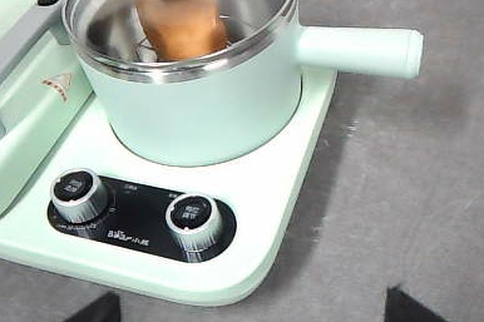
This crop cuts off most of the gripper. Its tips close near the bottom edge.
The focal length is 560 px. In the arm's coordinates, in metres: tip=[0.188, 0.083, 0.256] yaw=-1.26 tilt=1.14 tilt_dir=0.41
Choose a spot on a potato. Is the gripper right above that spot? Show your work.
Potato: pixel (182, 24)
Going straight down, the gripper lands: below the picture
Offset right in the picture ≈ -0.064 m
Offset up in the picture ≈ 0.266 m
Picture right, in the arm's axes = (cos(yaw), sin(yaw)) = (cos(-1.26), sin(-1.26)) = (0.306, -0.952)
Picture up, in the arm's axes = (-sin(yaw), cos(yaw)) = (0.952, 0.306)
Move = offset right × picture right + offset up × picture up = -0.064 × (0.306, -0.952) + 0.266 × (0.952, 0.306) = (0.234, 0.142) m
Goal = tip + move = (0.188, 0.083) + (0.234, 0.142) = (0.422, 0.225) m
Distance to move = √(0.234² + 0.142²) = 0.274 m
Lined up (within 0.02 m)? 0.274 ≥ 0.02, so no
